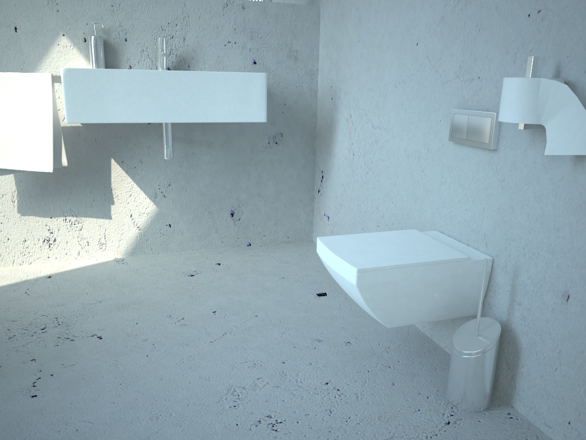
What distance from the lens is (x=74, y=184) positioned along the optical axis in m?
2.37

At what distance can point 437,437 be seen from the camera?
1.29 m

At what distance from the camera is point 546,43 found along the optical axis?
1228 mm

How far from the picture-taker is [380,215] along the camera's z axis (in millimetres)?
2078

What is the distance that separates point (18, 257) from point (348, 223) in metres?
1.55

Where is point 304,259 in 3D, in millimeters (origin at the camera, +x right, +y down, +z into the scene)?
(59, 197, 2553)

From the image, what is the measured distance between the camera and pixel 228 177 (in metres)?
2.60

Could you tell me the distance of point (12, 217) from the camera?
232cm

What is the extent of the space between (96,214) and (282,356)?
1.29m

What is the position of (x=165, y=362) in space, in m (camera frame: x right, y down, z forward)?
(-0.40, 0.45, 1.60)

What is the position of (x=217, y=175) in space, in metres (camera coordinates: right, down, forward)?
(-0.38, -0.23, 2.58)

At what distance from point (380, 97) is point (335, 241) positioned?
0.76 meters

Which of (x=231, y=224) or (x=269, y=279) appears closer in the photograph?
(x=269, y=279)

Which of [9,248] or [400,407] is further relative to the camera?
[9,248]

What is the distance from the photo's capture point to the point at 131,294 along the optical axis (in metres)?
2.10

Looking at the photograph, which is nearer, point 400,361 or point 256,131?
point 400,361

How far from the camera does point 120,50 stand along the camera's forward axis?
7.50ft

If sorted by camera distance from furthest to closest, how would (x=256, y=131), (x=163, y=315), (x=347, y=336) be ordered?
(x=256, y=131) → (x=163, y=315) → (x=347, y=336)

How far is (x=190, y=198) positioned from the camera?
2.56 meters

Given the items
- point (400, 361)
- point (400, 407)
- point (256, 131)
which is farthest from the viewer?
point (256, 131)

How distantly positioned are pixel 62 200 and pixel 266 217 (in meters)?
1.01

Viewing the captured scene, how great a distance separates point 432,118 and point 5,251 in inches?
77.7

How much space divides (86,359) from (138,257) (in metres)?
0.96
